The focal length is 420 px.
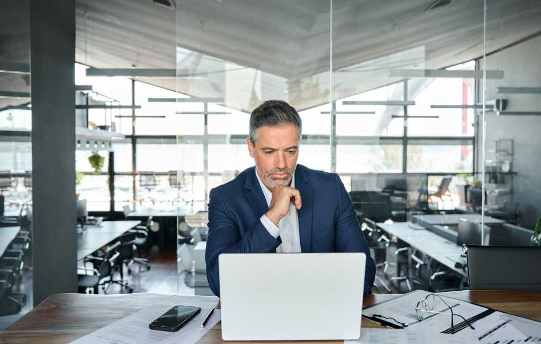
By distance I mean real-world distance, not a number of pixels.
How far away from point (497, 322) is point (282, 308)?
2.39 ft

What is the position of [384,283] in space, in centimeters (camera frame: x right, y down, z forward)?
(109, 106, 402)

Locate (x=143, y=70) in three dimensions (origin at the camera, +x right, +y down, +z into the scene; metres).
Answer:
(-1.45, -1.16, 4.78)

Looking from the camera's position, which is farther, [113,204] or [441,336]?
[113,204]

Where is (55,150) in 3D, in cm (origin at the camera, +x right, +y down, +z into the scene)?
(-205, -21, 401)

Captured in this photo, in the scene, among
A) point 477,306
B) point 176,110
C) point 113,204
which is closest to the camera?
point 477,306

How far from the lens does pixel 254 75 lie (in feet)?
12.5

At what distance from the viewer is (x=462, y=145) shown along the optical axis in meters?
3.93

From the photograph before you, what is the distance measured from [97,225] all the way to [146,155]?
10.3 ft

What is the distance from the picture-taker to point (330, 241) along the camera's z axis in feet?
6.31

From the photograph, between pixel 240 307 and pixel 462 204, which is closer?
pixel 240 307

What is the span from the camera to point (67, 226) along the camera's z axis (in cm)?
410

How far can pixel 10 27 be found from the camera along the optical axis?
144 inches

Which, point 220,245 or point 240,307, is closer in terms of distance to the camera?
point 240,307

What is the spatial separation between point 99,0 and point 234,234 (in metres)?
5.64

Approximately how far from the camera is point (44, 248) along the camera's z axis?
4040mm

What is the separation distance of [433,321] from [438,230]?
2.91 m

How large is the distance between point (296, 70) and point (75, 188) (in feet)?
7.95

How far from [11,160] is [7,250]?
79cm

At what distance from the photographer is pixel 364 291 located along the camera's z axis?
5.29 ft

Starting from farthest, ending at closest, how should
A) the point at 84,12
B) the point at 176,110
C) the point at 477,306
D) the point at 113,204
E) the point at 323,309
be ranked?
the point at 113,204 → the point at 84,12 → the point at 176,110 → the point at 477,306 → the point at 323,309

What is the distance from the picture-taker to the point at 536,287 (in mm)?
1888

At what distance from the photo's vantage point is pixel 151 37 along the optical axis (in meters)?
7.73
